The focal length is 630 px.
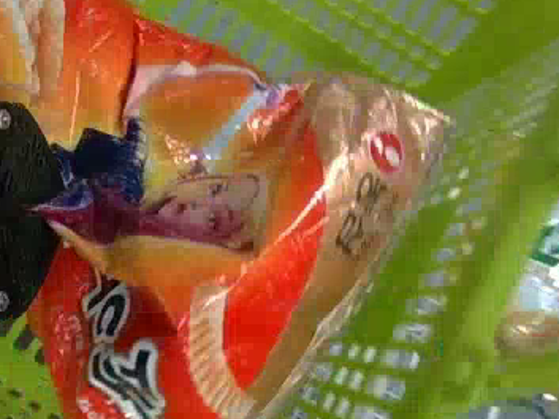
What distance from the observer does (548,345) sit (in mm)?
436

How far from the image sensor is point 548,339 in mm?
437

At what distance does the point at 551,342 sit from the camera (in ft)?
1.431

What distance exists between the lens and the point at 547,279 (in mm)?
449

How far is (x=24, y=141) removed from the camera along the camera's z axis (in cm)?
14.9

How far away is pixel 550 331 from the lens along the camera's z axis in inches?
17.25

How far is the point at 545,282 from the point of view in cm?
44.8
